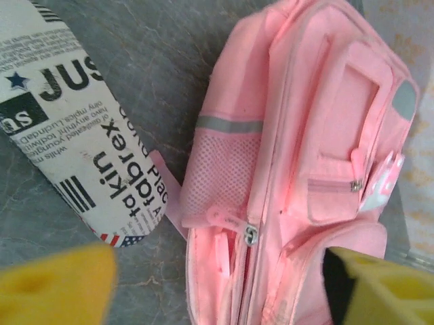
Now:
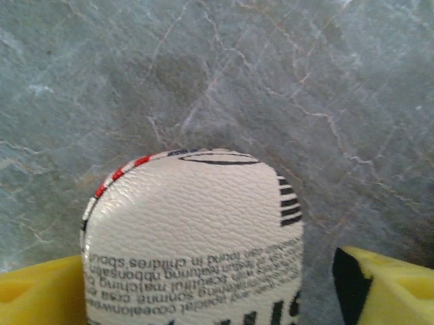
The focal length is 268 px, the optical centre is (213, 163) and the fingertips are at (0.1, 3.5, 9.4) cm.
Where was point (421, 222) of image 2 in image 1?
[193, 65]
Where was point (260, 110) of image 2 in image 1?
out of view
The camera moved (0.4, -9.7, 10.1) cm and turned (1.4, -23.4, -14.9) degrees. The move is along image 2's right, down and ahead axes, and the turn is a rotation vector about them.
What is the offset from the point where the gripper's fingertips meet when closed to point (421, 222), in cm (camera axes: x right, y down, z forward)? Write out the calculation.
In image 1: (193, 65)
Lens distortion: small
Without the rotation = (193, 65) rotated by (-1.4, 23.4, 14.9) degrees = (332, 78)
Parallax in y = 78 - 222 = -144 px
Pixels from centre = 78 - 163 = -85 px
Depth = (focal length · move down - pixels from centre · move ahead) / parallax = (268 · (-9.7) - (-85) · 10.1) / (-144) = (-2599.6 - (-858.5)) / (-144) = -1741.1 / (-144) = 12.1 cm
Right of the camera = (x - centre x) · depth / focal length = (421 - 213) · 12.1 / 268 = 9.4 cm
Down from the camera = (y - centre y) · depth / focal length = (222 - 163) · 12.1 / 268 = 2.7 cm
Offset = (right, down, depth) - fingertips = (9.4, 2.7, 12.1) - (0.1, 3.5, 9.4) = (9.3, -0.8, 2.7) cm
Would closing now pinch that exact spot? no
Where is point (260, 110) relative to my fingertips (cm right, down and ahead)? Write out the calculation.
In image 1: out of view, so can't triangulate
Depth ≈ 8.9 cm
Right of the camera = (x - centre x) · depth / focal length = (260 - 213) · 8.9 / 268 = 1.6 cm
Down from the camera = (y - centre y) · depth / focal length = (110 - 163) · 8.9 / 268 = -1.8 cm
Offset = (right, down, depth) - fingertips = (1.6, -1.8, 8.9) - (0.1, 3.5, 9.4) = (1.5, -5.3, -0.5) cm
Would closing now pinch that exact spot? no
